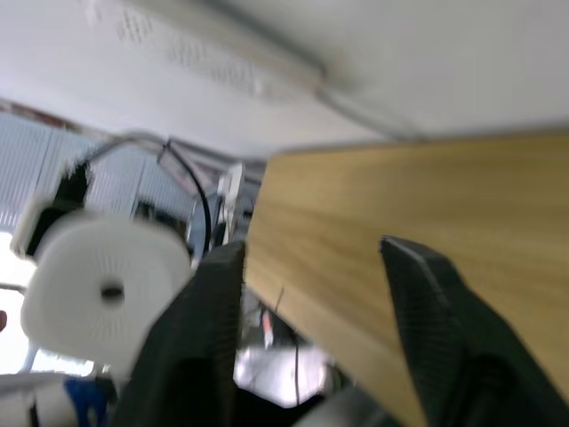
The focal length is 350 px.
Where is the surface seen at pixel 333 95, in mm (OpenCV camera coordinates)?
(52, -125, 371)

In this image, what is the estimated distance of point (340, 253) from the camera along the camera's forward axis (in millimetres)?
484

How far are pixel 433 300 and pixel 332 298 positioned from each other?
1.372ft

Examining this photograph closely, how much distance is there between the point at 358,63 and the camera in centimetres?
28.9

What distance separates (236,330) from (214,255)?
0.058ft

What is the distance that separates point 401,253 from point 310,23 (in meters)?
0.219

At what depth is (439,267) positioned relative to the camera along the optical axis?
0.246 feet

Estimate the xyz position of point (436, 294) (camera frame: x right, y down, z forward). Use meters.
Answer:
(0.030, 0.016, 0.069)

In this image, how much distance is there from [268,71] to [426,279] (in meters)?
0.259

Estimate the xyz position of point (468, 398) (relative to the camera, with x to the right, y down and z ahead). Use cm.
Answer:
(3.4, 3.4, 6.3)

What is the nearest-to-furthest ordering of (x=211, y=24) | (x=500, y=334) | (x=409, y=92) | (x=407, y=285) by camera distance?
(x=500, y=334) < (x=407, y=285) < (x=211, y=24) < (x=409, y=92)

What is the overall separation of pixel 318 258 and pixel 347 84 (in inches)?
10.69

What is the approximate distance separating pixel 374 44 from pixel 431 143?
0.602ft

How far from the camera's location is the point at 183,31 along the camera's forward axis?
0.840 ft

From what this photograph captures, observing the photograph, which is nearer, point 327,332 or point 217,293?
point 217,293

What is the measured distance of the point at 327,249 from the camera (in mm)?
510

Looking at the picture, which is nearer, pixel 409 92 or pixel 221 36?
pixel 221 36

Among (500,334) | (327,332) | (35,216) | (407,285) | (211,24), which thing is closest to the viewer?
(500,334)

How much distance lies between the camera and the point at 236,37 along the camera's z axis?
248 mm

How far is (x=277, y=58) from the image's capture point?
26.5 cm

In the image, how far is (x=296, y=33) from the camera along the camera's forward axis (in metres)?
0.267

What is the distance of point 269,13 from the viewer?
25.0 cm

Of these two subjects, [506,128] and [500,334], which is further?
[506,128]
